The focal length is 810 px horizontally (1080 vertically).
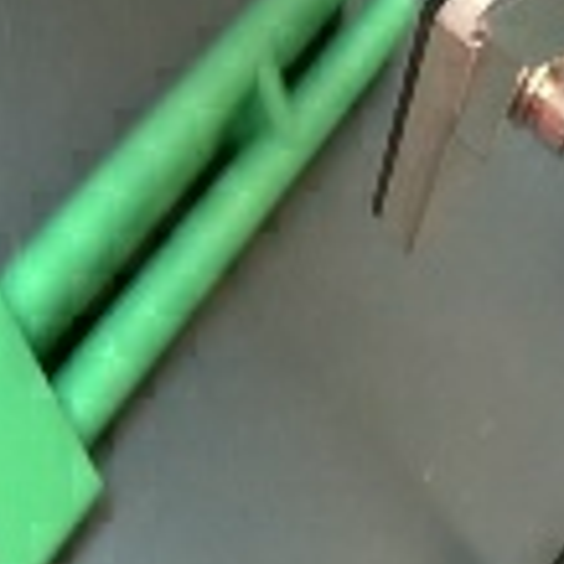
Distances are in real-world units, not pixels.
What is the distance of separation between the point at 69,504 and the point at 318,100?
0.091 metres

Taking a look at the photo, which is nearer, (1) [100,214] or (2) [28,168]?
(1) [100,214]

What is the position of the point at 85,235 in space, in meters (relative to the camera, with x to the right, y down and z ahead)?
(-0.038, -0.007, 0.155)

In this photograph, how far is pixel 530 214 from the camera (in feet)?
0.697

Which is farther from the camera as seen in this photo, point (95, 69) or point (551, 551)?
point (95, 69)

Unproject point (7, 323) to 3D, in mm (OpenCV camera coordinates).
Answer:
(-49, 6, 140)

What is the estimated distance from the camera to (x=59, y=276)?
0.498ft

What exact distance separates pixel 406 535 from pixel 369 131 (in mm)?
78

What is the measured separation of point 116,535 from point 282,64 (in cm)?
8.7

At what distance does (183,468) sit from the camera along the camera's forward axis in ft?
0.575

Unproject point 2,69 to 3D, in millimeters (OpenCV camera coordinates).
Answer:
(-74, -42, 206)

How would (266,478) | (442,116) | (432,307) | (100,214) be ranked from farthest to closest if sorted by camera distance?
(432,307) > (266,478) > (100,214) > (442,116)

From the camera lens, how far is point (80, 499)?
153mm

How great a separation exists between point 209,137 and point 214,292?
3.0 centimetres

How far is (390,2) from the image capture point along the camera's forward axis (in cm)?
21.0

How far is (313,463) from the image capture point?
0.180m

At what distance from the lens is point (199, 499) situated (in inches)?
6.84

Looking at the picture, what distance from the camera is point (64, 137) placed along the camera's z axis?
0.201m

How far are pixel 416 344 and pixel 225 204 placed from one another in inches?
2.03

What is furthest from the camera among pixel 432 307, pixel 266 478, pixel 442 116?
pixel 432 307

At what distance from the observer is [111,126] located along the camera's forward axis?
0.204 metres

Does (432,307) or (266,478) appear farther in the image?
(432,307)

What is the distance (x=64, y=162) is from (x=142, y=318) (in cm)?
5.0
